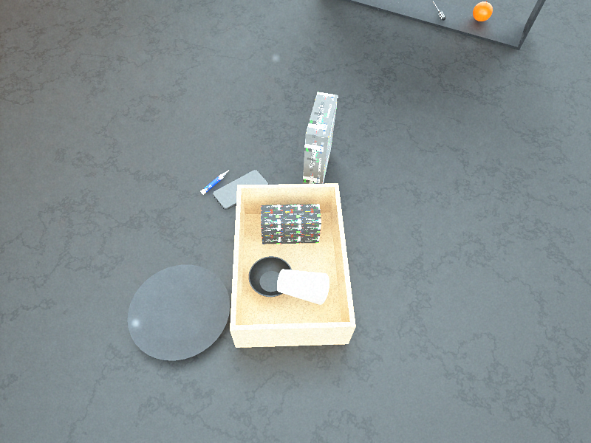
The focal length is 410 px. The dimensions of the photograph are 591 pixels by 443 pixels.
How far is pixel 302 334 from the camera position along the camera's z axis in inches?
34.89

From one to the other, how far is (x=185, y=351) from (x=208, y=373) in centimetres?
7.0

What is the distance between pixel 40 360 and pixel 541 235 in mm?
1295

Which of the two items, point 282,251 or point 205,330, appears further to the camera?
point 282,251

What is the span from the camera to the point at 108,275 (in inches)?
40.83

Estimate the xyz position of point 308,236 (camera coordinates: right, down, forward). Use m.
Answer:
(0.034, 0.039, 1.070)

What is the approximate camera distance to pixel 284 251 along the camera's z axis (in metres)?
1.08

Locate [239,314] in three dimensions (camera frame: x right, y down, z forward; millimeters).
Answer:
(-128, 213, 945)

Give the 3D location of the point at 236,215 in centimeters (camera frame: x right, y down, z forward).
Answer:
(-14.3, -1.5, 100.2)

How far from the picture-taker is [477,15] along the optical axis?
165.6 cm

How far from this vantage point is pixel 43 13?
65.76 inches

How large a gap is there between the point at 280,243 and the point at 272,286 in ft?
0.41

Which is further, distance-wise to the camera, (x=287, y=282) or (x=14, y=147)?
(x=14, y=147)

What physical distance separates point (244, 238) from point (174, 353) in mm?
335

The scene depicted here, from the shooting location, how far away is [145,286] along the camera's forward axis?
1.00 m

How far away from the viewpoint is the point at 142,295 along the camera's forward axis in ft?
3.25

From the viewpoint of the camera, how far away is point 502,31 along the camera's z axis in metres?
1.66

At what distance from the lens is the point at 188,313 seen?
3.226ft

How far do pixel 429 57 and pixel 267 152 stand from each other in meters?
0.78

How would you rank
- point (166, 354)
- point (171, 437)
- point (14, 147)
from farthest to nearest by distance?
1. point (14, 147)
2. point (166, 354)
3. point (171, 437)

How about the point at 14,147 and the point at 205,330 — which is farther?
the point at 14,147

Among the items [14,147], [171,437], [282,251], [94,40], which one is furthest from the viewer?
[94,40]

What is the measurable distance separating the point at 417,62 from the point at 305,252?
93.2 centimetres
